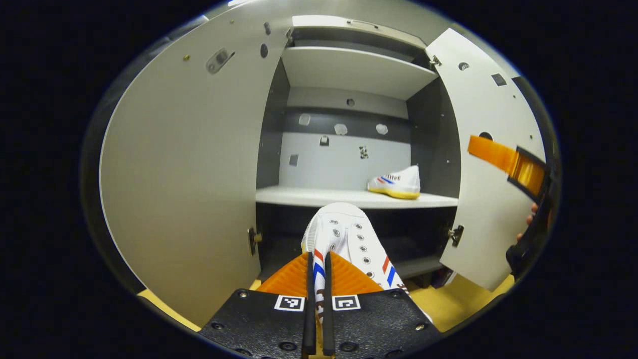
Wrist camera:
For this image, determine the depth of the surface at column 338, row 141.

~54.2 cm

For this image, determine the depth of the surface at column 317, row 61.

~36.1 cm

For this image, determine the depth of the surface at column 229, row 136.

~17.5 cm

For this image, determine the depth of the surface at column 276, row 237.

~47.5 cm

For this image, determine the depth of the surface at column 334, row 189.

~55.2 cm

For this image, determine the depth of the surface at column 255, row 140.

~25.6 cm

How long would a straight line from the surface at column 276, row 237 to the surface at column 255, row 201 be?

~25.1 cm

